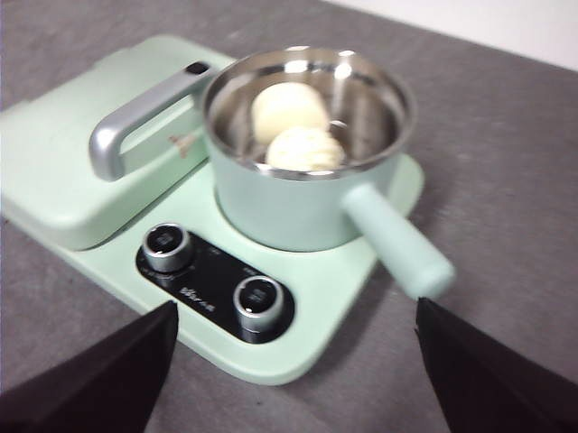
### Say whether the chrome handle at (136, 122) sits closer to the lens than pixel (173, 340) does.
No.

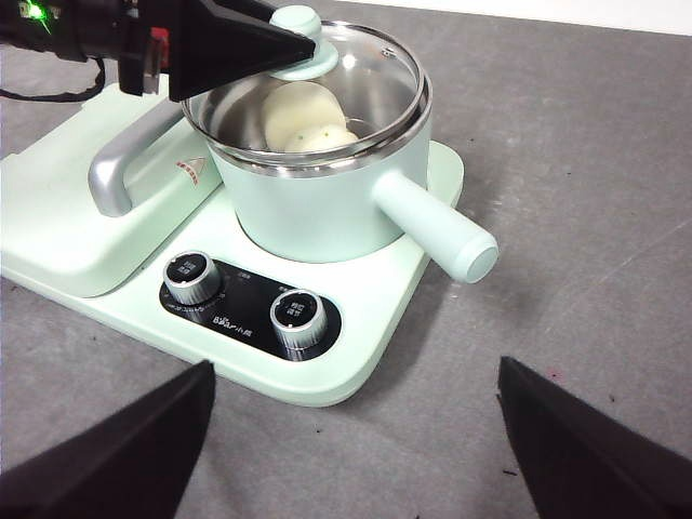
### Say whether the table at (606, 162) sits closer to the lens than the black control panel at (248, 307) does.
No.

